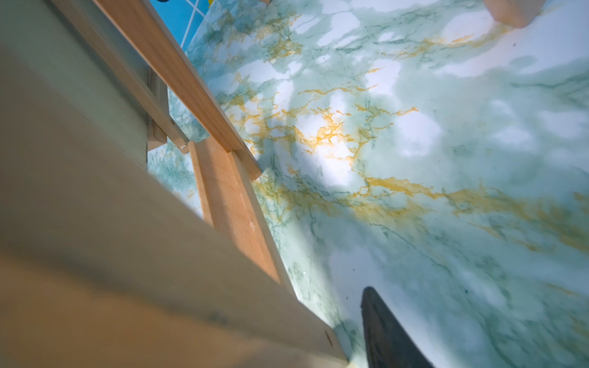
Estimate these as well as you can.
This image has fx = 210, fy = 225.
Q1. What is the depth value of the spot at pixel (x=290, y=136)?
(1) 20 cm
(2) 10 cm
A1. 1

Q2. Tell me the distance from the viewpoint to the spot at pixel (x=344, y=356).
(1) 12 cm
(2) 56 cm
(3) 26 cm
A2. 1

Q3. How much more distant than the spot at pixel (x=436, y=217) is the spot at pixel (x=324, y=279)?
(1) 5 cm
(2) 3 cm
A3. 2

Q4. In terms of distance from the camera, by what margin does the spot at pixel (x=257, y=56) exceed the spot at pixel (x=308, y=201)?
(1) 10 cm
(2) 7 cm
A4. 1

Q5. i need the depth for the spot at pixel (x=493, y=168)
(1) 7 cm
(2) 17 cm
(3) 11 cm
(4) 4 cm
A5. 3

